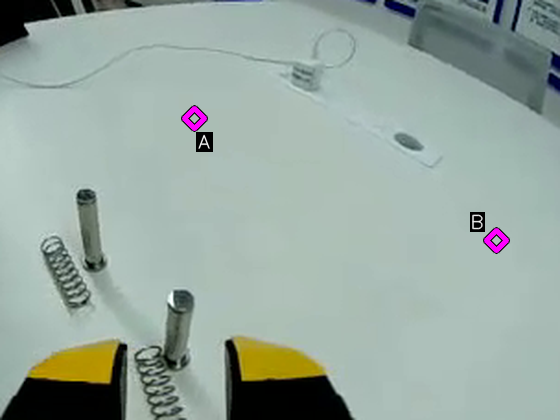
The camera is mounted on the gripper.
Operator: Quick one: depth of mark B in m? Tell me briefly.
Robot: 0.35 m from the camera.
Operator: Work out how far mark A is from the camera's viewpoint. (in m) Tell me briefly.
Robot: Around 0.40 m.
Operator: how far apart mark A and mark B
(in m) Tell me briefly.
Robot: I get 0.34 m.
